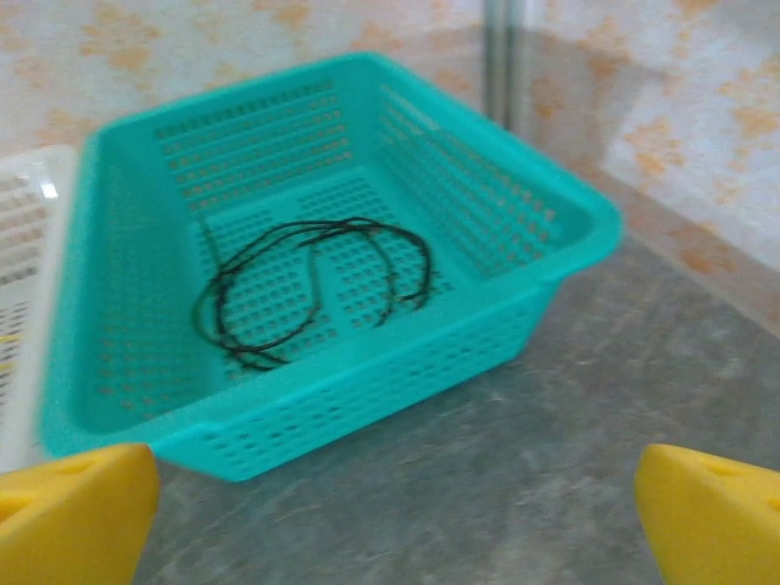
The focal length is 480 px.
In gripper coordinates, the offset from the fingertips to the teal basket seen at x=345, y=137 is five centimetres to the left, zero centimetres up and forty-two centimetres forward.
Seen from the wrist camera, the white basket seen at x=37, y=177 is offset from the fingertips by twenty-nine centimetres to the left.
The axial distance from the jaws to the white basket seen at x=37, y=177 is thirty-one centimetres.
